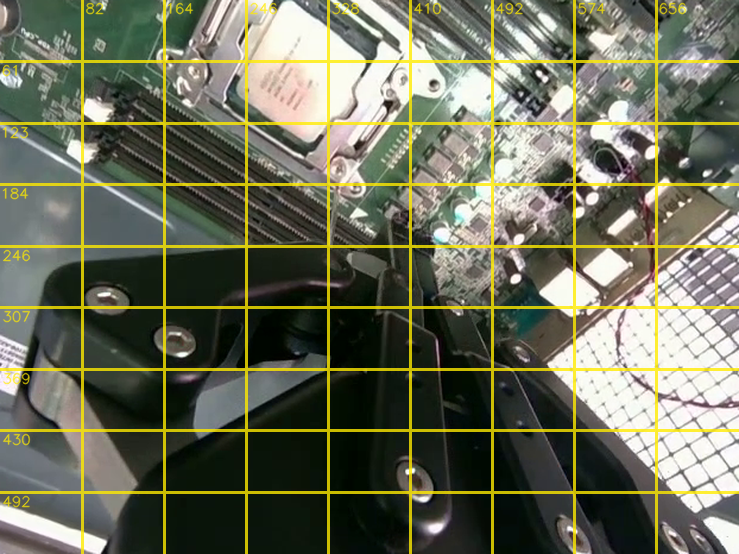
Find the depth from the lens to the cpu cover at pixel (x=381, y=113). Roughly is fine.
Its depth is about 20 centimetres.
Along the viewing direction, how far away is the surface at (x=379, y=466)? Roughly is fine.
That's 6 centimetres.
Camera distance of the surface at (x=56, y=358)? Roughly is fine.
Somewhere near 7 centimetres.
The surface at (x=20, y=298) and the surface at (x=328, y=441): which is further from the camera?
The surface at (x=20, y=298) is more distant.
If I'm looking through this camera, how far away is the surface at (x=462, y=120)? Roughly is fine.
Approximately 19 centimetres.
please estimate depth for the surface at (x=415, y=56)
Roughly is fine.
19 centimetres or so.
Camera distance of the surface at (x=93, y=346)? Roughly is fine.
About 7 centimetres from the camera.
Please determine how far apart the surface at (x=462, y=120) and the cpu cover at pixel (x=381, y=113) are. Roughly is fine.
Around 3 centimetres.
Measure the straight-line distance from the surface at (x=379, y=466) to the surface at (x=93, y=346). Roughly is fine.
roughly 4 centimetres
